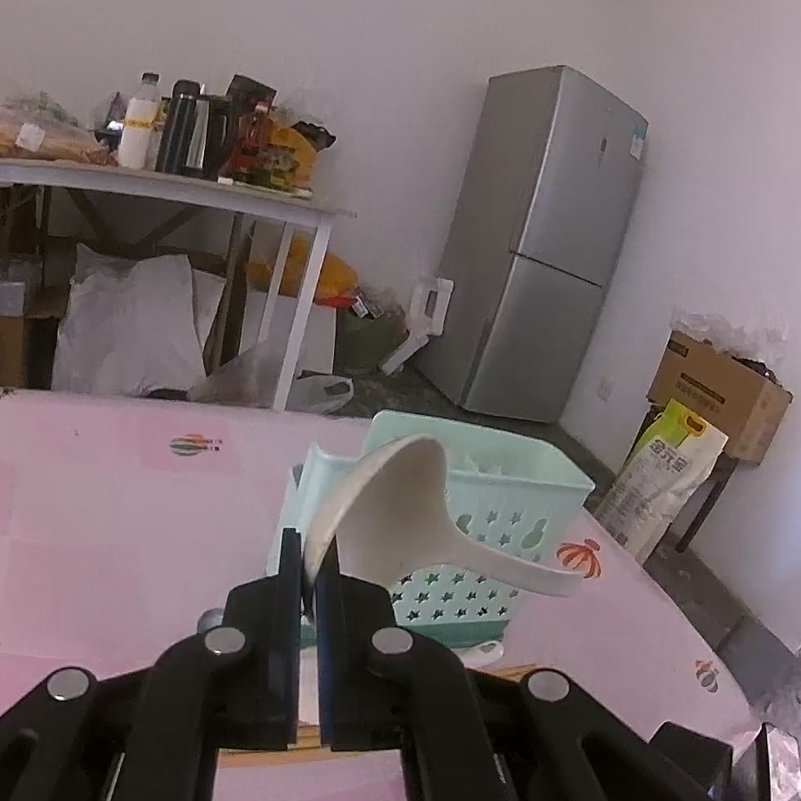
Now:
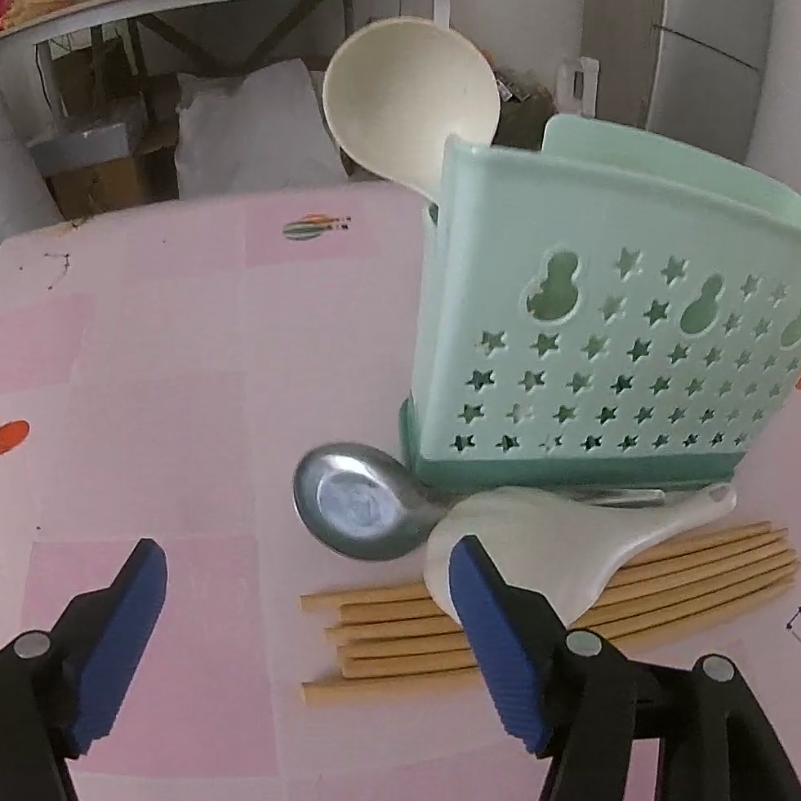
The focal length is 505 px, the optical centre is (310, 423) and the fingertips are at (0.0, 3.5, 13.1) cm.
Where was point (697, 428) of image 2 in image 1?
[465, 605]
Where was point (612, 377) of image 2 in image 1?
[398, 575]
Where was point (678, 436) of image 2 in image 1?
[450, 610]
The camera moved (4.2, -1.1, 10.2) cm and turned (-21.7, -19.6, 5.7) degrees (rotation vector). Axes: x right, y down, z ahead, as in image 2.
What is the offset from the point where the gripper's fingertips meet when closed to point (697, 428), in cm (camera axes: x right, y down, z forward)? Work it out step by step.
Same point in image 1: (465, 605)
Lens distortion: too large to triangulate
Depth by eye ~ 16.1 cm
Right of the camera ~ 15.8 cm
Down from the camera ~ 0.2 cm
Offset = (right, down, depth) - fingertips = (15.8, 0.2, 16.1) - (0.0, 3.5, 13.1) = (15.8, -3.3, 3.0) cm
Between the fingers? no
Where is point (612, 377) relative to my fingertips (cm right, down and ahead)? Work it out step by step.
Same point in image 1: (398, 575)
Lens distortion: too large to triangulate
Depth by eye ~ 14.6 cm
Right of the camera ~ 10.1 cm
Down from the camera ~ -1.5 cm
Offset = (right, down, depth) - fingertips = (10.1, -1.5, 14.6) - (0.0, 3.5, 13.1) = (10.1, -5.0, 1.5) cm
Between the fingers? no
